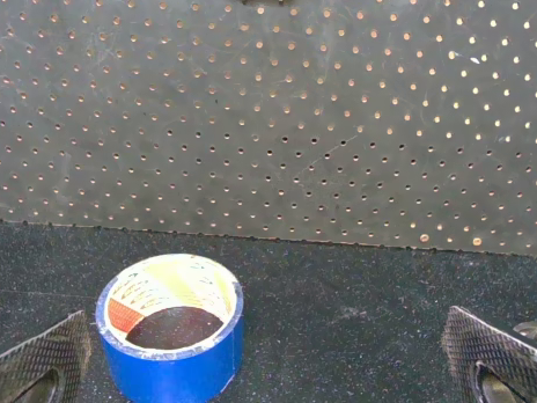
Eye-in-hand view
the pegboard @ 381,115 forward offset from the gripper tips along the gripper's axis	0.247 metres
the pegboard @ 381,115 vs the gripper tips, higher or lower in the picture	higher
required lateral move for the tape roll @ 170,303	left
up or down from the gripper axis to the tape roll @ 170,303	down
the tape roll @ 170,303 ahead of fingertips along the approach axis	0.147 metres
